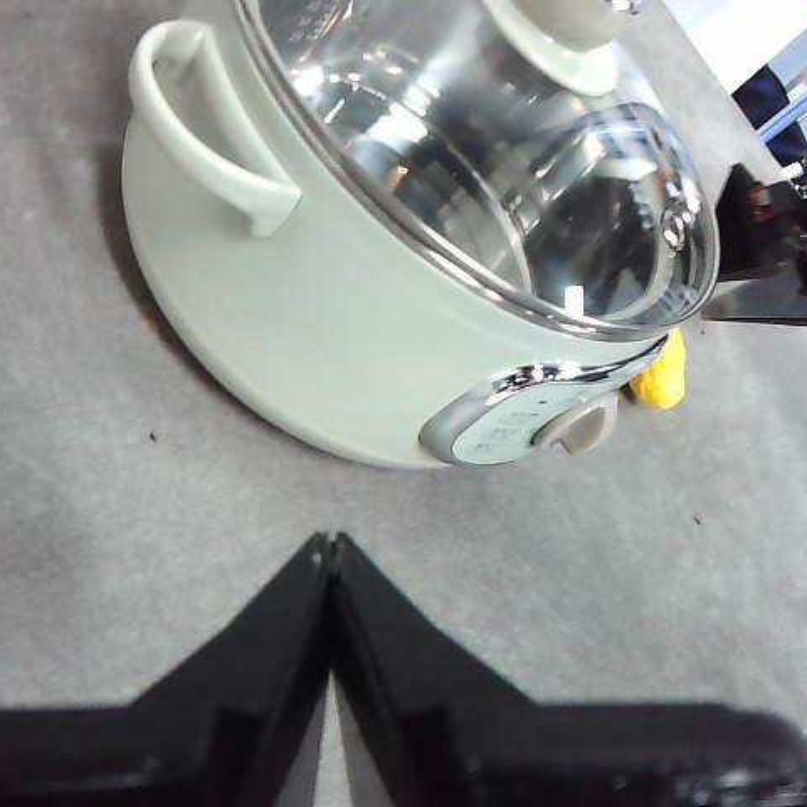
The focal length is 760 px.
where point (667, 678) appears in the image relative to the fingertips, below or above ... Below.
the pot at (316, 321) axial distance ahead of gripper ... 5.9 inches.
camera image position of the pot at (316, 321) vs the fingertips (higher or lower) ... Higher.
